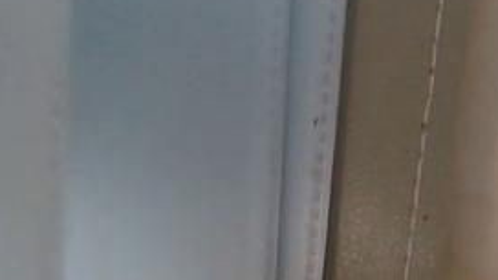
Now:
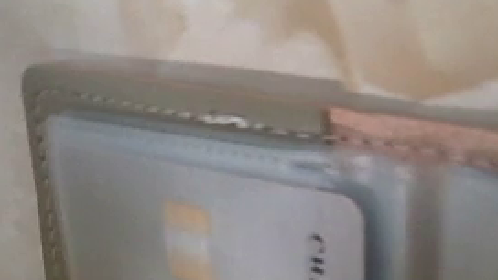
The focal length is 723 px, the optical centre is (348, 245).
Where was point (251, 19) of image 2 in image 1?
out of view
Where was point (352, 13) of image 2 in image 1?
out of view
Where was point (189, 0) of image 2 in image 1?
out of view
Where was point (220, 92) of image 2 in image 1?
out of view
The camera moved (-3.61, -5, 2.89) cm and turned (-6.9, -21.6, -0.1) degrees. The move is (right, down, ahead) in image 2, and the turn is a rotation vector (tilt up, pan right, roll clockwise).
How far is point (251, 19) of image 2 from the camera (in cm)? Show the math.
Match in image 1: out of view, so can't triangulate
Depth by eye ~ 8.5 cm
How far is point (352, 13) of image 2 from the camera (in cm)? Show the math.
Match in image 1: out of view, so can't triangulate
Depth by eye ~ 7.7 cm
